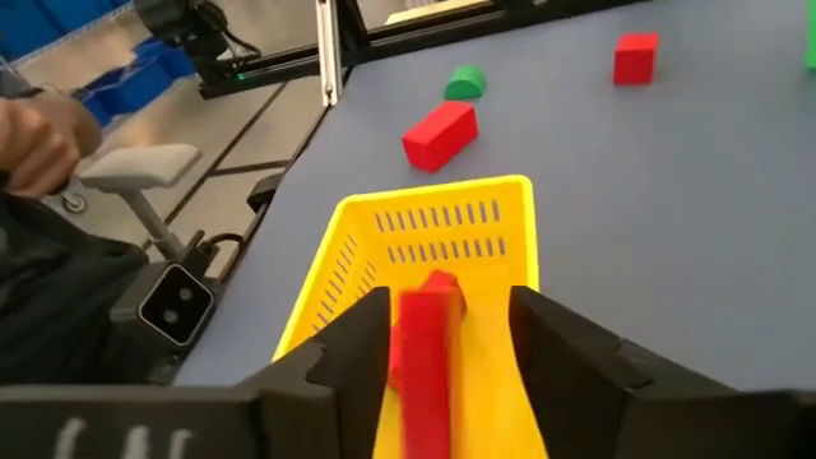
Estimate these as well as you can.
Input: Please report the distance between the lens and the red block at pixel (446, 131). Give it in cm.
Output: Estimated at 32.7 centimeters.
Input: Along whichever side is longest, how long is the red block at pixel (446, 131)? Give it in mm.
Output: close to 68 millimeters
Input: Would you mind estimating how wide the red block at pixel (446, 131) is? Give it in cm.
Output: roughly 3.9 centimeters
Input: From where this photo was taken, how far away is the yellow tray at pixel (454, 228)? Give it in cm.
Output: 24.0 centimeters, roughly.
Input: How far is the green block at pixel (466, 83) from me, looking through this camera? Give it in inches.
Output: It's roughly 15.6 inches from the lens.
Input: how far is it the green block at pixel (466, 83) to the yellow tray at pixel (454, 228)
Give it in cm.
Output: Just about 21.3 centimeters.
